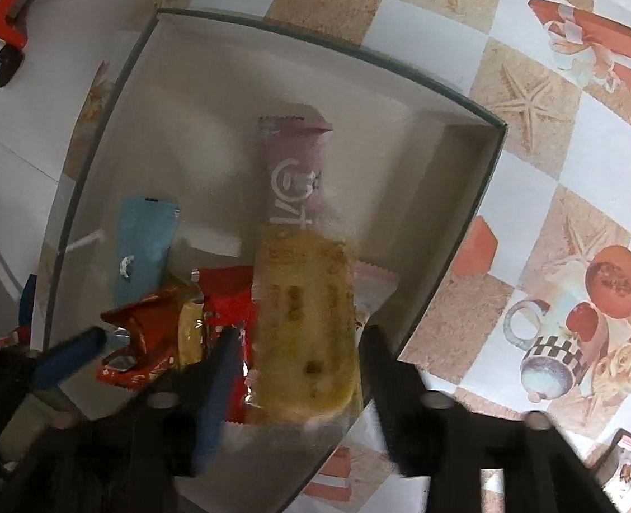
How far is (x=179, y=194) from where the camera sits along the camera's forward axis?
7.63 inches

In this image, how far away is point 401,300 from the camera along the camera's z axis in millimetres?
172

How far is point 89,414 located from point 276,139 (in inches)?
10.05

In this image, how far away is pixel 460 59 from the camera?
0.510ft

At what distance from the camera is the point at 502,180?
0.16m

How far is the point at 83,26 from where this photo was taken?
88.2 cm

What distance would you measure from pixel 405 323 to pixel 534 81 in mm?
153

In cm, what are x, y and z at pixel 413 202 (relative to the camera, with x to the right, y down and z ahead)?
(4.9, -2.7, 16.7)

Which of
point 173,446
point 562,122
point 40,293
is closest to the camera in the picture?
point 173,446

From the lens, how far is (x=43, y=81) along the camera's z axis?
944 millimetres

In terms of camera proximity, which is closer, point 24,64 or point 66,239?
point 66,239

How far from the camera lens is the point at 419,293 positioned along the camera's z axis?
0.540 ft

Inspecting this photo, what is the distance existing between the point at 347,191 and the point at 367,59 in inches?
2.64

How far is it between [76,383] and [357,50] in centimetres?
31.6

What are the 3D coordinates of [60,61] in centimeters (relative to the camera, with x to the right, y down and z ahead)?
(-99.9, -76.1, 91.8)

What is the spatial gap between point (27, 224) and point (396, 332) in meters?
1.45

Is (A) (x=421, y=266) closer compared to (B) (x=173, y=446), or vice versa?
(B) (x=173, y=446)

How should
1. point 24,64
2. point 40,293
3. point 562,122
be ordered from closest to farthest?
point 562,122, point 40,293, point 24,64

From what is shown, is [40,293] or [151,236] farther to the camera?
[40,293]

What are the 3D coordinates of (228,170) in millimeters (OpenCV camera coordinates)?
(-49, -48, 186)

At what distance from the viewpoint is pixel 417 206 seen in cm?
16.7

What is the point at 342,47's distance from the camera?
0.14 m

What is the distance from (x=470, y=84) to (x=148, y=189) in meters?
0.20
